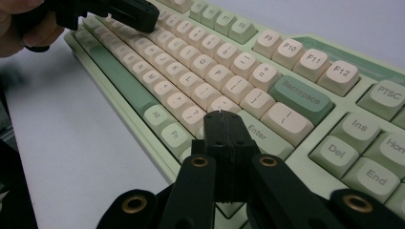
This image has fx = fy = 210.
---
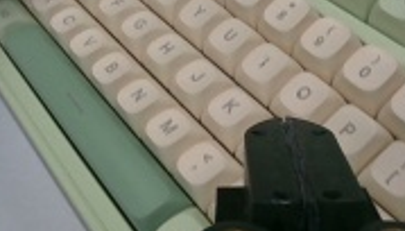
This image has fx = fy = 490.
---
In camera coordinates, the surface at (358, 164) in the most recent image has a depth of 136 mm.
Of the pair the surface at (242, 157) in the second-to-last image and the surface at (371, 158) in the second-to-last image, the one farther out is the surface at (371, 158) in the second-to-last image.
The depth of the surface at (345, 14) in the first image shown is 211 mm.
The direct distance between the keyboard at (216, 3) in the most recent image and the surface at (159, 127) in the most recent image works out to 55 mm.
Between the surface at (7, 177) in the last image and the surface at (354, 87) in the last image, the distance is 142 mm.
